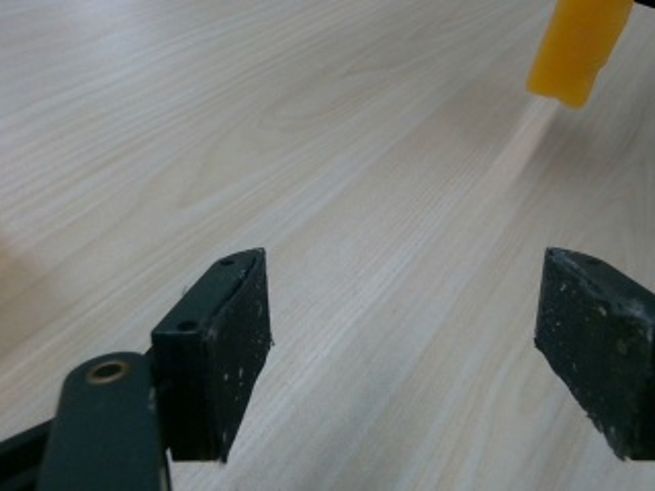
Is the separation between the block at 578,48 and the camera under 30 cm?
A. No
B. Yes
B. Yes

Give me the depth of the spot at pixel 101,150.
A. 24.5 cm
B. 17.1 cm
A. 24.5 cm

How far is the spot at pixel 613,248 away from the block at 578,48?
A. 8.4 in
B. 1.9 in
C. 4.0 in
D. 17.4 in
C. 4.0 in

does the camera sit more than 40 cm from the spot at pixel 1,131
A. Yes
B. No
B. No

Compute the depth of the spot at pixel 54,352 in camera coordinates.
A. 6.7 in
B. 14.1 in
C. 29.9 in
A. 6.7 in

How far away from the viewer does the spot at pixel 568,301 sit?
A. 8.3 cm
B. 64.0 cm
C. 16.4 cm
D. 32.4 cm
A. 8.3 cm

